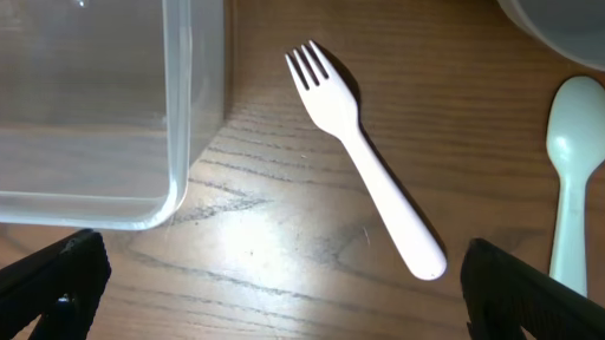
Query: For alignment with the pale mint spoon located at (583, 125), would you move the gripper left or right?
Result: Confirmed: right.
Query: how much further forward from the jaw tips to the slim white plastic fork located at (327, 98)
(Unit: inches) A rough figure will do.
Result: 5 in.
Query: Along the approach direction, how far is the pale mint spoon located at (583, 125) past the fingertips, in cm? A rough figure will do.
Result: The pale mint spoon located at (583, 125): 11 cm.
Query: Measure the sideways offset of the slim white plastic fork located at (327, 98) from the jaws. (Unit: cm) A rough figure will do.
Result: Should be 3 cm right.
